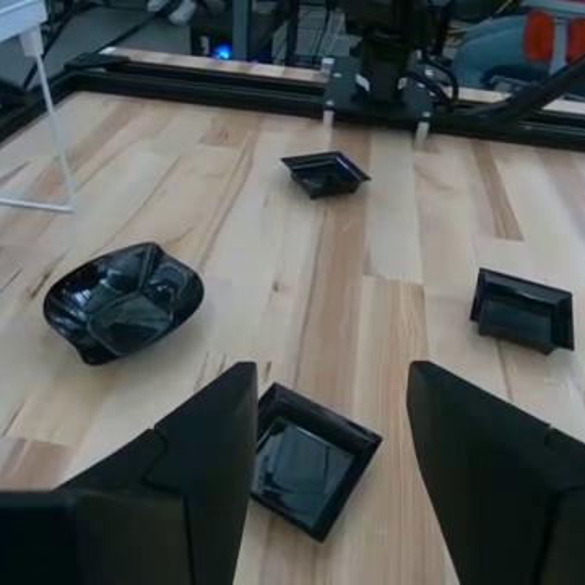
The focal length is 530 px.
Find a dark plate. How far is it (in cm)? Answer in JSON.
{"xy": [314, 452], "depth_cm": 25.0}
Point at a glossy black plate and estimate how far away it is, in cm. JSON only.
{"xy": [127, 298], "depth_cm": 30.2}
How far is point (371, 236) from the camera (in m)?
0.425
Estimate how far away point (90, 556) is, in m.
0.037
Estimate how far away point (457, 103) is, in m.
0.629
